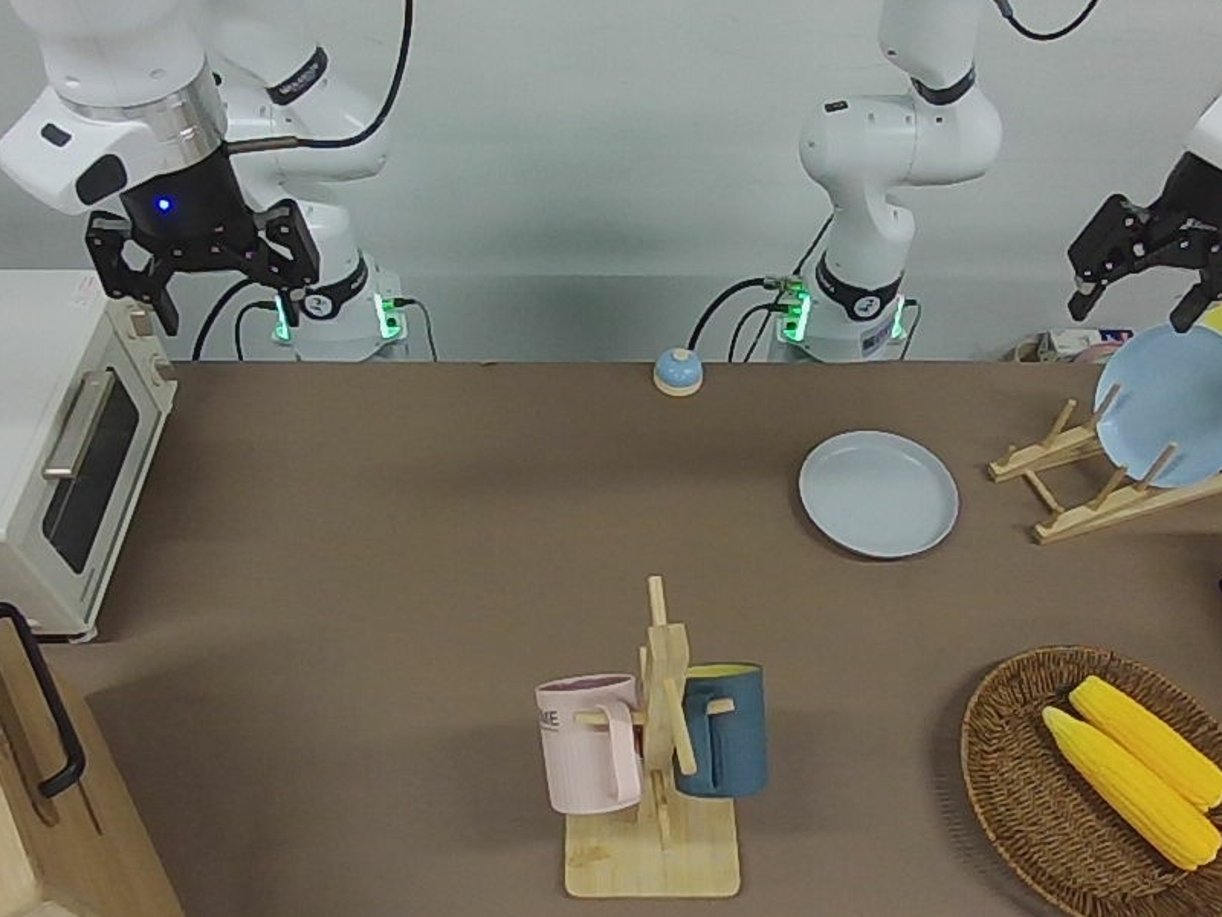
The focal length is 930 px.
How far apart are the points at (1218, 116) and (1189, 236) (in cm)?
12.1
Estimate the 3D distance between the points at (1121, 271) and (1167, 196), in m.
0.062
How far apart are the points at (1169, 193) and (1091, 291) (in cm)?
9.1
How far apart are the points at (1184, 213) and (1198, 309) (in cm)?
12.0
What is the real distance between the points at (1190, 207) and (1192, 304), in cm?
12.5
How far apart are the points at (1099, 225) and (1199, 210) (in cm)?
6.8
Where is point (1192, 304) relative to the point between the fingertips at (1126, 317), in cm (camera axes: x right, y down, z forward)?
4.5, -0.6, -1.7
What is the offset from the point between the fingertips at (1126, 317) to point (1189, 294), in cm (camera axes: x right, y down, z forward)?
4.5, -1.6, -1.3
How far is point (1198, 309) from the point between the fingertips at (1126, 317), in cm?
5.2
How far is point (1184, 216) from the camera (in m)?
0.682
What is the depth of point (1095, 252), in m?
0.722
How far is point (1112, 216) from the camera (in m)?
0.708
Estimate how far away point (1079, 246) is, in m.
0.742
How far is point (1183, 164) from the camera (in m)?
0.679
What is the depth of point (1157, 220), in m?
0.700
